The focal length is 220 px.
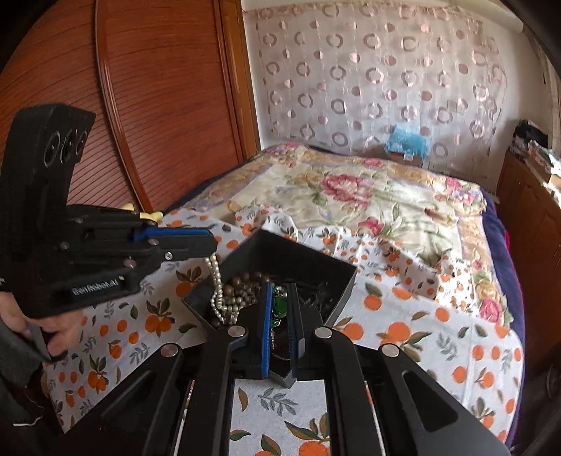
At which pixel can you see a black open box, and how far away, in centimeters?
[309, 259], 22.9 centimeters

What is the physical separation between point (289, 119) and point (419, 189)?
4.890ft

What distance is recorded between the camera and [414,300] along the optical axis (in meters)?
0.212

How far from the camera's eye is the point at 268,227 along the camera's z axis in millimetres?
659

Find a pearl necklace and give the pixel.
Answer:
[215,284]

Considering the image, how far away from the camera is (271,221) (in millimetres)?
664

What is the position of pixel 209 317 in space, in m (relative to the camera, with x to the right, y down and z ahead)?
(-0.079, 0.092, 0.227)

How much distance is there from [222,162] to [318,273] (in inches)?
44.70

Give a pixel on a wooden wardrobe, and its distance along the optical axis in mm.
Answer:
[140, 105], 631 mm

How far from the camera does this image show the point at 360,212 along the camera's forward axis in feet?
2.653

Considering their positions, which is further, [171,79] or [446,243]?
[171,79]

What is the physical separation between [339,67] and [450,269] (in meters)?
1.753

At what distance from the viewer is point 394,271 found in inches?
21.80

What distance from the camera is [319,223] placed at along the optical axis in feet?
2.529

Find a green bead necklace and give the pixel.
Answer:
(279, 307)

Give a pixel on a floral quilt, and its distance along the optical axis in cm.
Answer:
(350, 185), 98.2 cm

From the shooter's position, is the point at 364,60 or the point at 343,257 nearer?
the point at 343,257

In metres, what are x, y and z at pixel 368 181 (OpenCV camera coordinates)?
(0.451, -0.279, 1.005)

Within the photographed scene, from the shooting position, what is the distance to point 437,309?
19.5 centimetres

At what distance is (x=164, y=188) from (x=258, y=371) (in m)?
1.024

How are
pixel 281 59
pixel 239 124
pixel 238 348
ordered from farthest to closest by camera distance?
1. pixel 281 59
2. pixel 239 124
3. pixel 238 348

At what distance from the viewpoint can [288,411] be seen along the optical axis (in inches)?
5.94

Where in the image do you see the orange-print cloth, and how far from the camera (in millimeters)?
[403, 330], 191 millimeters
